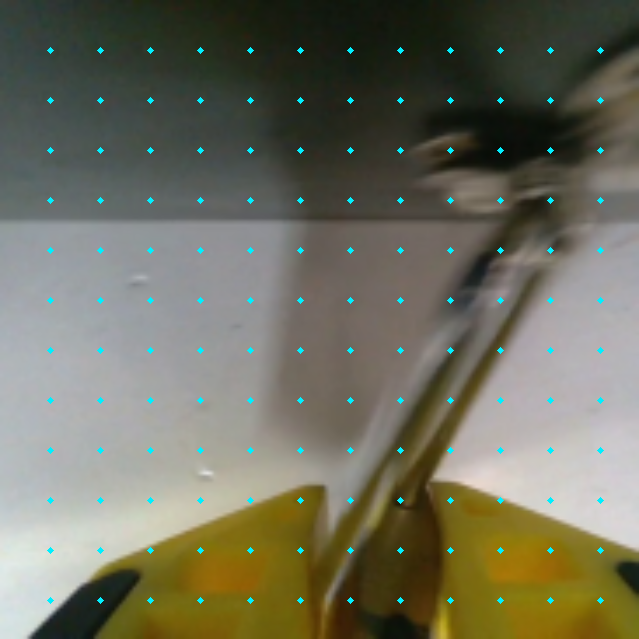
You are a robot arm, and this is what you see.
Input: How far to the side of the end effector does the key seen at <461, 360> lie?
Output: Right 1.7 cm
